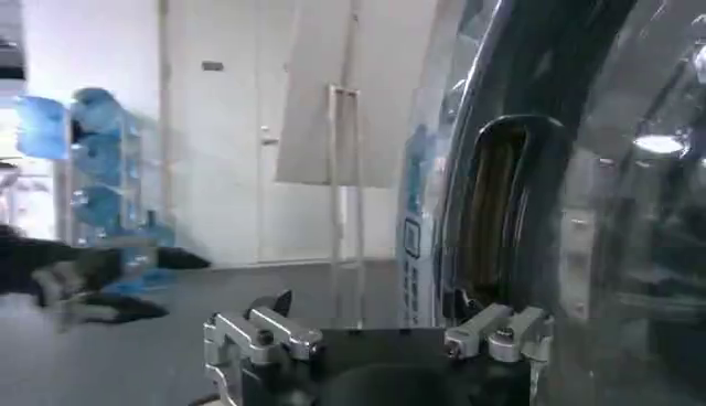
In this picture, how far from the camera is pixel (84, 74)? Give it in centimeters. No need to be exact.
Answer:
Looks like 209 cm.
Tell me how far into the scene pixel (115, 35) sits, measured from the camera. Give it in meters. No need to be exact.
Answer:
Maybe 2.12 m.
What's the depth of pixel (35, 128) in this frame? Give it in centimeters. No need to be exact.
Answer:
Close to 191 cm.
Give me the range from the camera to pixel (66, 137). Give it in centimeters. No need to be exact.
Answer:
Depth: 195 cm.
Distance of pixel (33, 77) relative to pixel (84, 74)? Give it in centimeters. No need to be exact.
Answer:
roughly 25 cm
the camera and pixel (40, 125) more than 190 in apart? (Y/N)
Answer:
N
